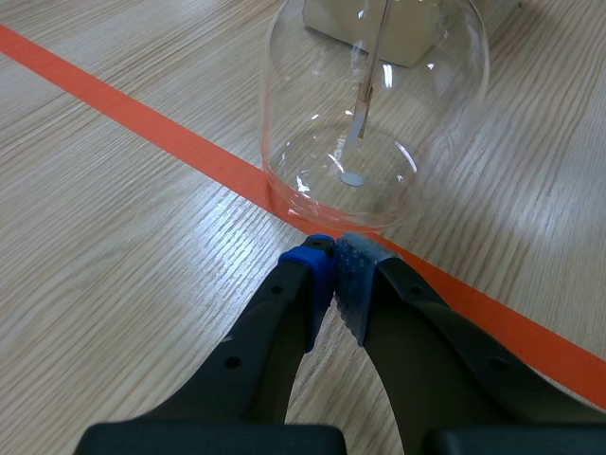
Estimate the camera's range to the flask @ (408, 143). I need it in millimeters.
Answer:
217 millimeters
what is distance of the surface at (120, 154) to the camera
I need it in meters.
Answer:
0.202 meters
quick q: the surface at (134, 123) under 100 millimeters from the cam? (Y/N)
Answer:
N
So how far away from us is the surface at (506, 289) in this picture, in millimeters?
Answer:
169 millimeters
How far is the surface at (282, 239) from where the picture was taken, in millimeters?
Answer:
178 millimeters
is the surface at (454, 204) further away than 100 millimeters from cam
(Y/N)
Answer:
Y
